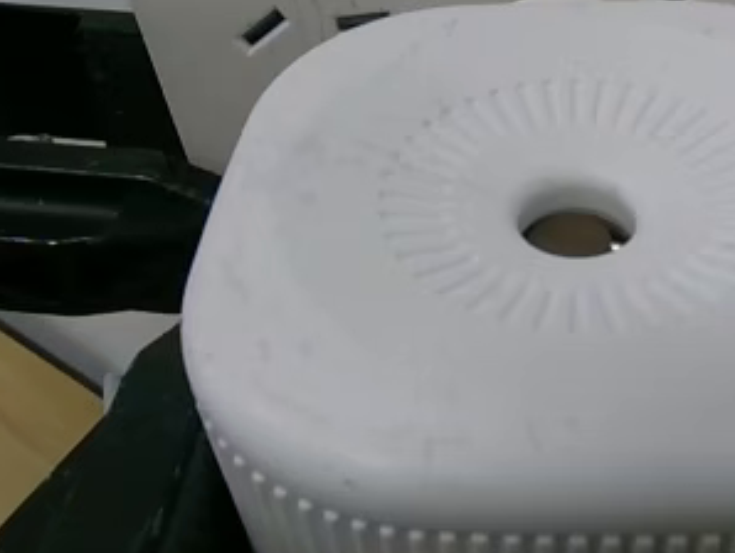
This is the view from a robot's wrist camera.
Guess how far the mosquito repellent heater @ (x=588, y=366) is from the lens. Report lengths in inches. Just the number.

2.3

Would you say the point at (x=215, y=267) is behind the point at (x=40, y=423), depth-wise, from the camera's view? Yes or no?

no

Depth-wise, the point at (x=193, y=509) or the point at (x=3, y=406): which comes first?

point at (x=193, y=509)

